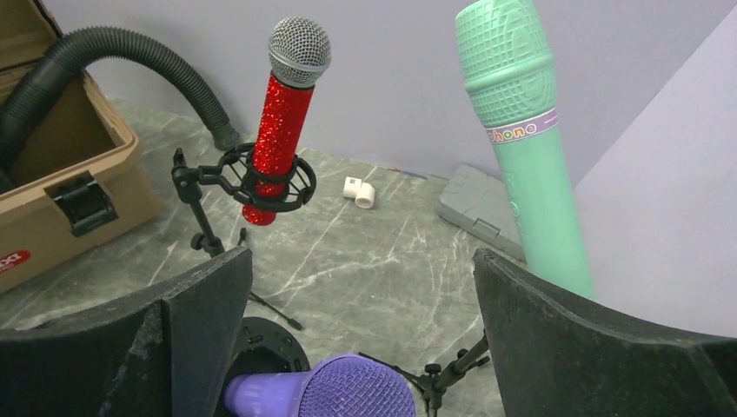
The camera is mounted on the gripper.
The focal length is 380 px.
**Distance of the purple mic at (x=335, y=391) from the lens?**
15.4 cm

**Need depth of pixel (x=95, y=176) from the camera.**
47.4 cm

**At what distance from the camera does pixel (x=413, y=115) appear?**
67.5 cm

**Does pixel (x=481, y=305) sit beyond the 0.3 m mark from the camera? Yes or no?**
no

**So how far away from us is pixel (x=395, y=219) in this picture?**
69.6 cm

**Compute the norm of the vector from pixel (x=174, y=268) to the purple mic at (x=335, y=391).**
53.2 cm

